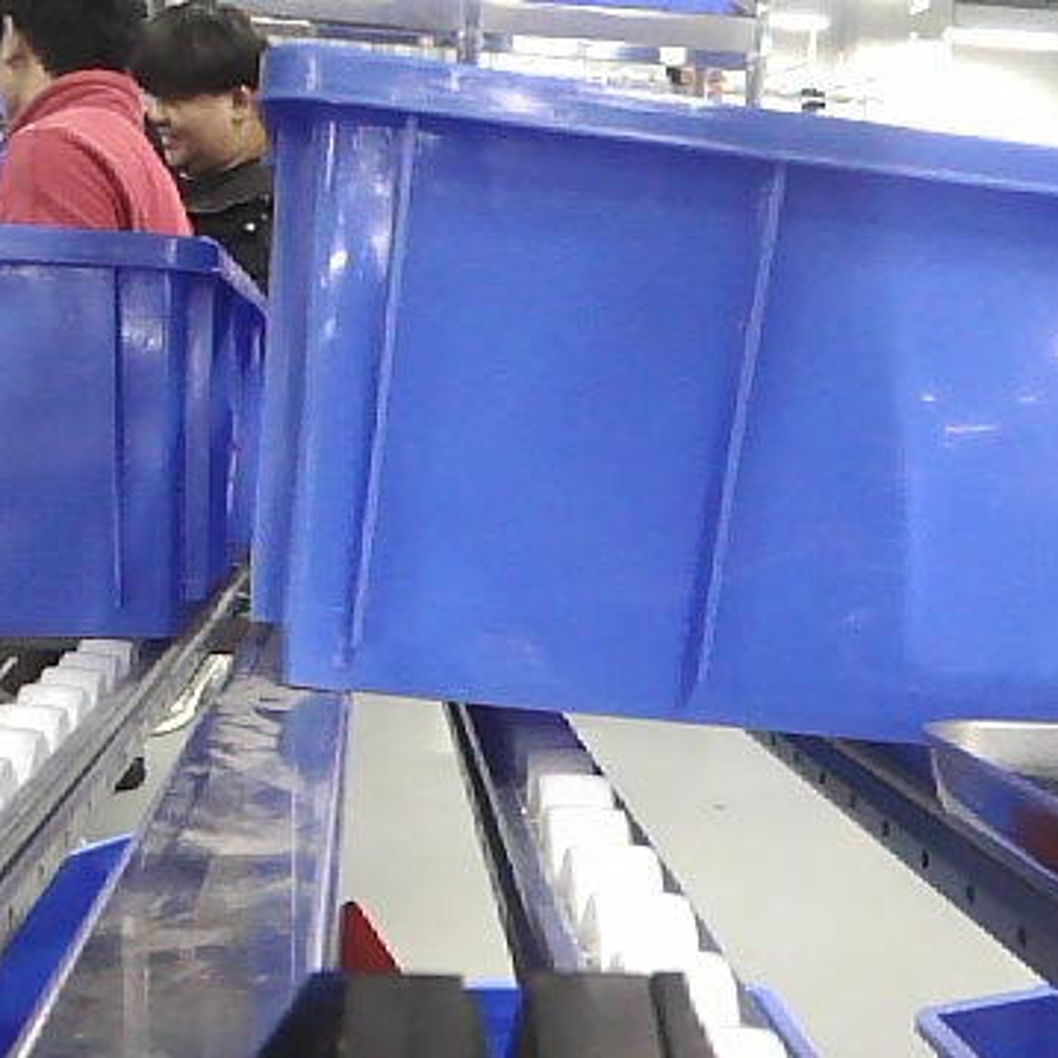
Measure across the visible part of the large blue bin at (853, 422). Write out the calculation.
Real span ≈ 17.3 cm
Opposite edges: (821, 731), (885, 128)
Apparent span = √((885 − 821)² + (731 − 128)²) = 606 px
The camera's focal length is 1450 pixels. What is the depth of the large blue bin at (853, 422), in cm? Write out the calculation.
Distance = focal length × real span / apparent span = 1450 × 17.3 / 606 = 41.4 cm
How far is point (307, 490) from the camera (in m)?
0.410
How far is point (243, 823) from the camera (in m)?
0.304
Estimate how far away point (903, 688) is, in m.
0.441
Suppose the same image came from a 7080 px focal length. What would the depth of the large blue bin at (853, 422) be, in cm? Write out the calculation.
Distance = focal length × real span / apparent span = 7080 × 17.3 / 606 = 202.1 cm
